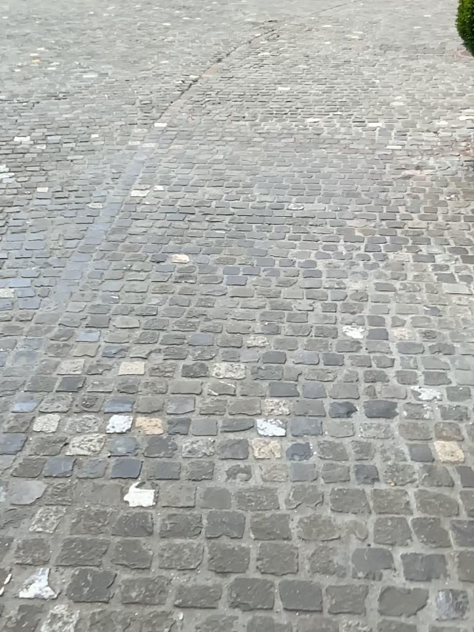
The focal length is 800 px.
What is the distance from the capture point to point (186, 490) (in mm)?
2173

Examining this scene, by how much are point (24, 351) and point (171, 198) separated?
171 centimetres

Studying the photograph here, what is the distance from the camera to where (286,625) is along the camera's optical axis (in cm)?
175

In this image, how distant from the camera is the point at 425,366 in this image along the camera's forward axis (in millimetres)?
2735

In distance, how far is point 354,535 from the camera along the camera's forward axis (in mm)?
2004

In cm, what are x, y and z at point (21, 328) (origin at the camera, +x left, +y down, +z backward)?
(82, 5, -302)

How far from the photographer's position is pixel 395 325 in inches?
118

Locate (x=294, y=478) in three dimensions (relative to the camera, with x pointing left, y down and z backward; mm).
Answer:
(-158, 450, -2216)

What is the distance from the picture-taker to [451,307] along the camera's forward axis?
3.13m

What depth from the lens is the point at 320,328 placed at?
3.00 m

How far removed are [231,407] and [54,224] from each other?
1.89 m

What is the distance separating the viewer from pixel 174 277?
3432 millimetres

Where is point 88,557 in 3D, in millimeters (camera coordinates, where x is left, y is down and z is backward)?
(360, 585, -1941)

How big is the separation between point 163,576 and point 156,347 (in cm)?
111

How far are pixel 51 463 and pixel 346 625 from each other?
97 centimetres

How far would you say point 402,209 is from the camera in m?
4.10
